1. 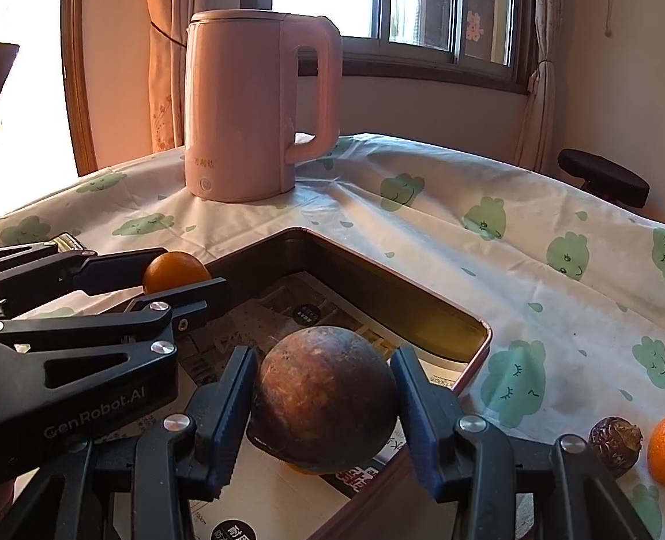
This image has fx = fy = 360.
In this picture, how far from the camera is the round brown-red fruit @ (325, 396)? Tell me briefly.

Close to 90 mm.

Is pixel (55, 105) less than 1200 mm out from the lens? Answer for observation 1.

yes

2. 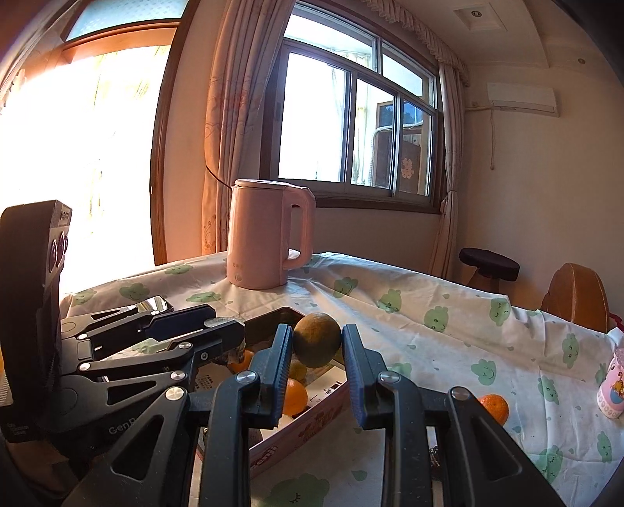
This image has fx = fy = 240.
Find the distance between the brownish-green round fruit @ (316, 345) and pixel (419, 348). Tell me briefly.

Somewhere around 270 mm.

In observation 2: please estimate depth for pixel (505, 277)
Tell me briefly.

Roughly 1496 mm.

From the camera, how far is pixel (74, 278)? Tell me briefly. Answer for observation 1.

I'd say 129 mm.

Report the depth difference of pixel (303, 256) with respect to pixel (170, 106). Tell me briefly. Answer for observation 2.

Something like -278 mm.

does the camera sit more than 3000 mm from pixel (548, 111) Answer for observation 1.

no

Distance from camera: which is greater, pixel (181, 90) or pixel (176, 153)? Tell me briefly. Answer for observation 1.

The farther one is pixel (181, 90).

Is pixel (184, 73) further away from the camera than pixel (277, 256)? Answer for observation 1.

yes

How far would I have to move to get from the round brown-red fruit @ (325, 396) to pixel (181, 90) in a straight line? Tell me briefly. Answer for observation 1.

About 962 mm apart.

